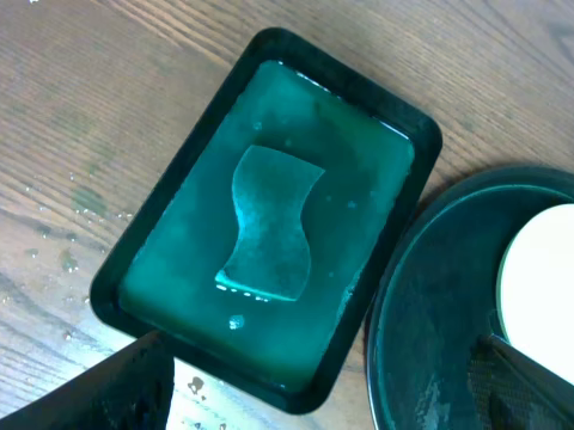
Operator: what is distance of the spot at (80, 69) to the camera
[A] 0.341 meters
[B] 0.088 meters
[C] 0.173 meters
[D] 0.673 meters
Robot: A
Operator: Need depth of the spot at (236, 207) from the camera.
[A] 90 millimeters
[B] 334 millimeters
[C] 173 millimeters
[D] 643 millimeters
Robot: B
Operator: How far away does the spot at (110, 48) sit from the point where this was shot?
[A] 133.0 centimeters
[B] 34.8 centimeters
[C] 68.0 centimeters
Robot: B
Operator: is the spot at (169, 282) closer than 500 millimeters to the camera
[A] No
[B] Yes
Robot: B
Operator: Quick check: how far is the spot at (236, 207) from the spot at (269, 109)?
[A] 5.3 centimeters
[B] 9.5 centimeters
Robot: B
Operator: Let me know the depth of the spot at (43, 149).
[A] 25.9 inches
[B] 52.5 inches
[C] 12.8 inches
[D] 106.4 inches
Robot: C
